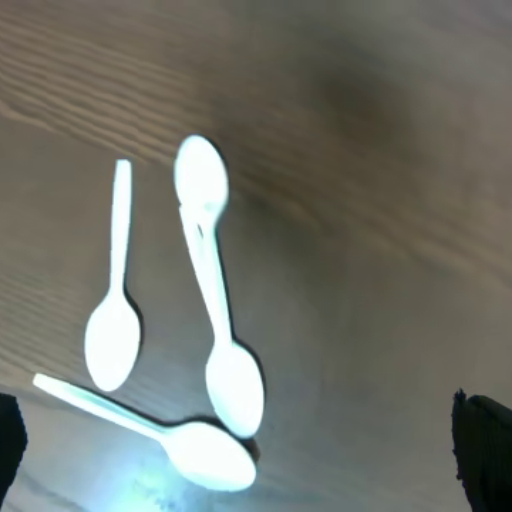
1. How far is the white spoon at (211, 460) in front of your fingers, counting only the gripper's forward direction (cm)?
~15.4 centimeters
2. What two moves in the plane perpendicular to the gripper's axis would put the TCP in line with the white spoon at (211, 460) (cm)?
1.4 centimeters left / 19.4 centimeters down
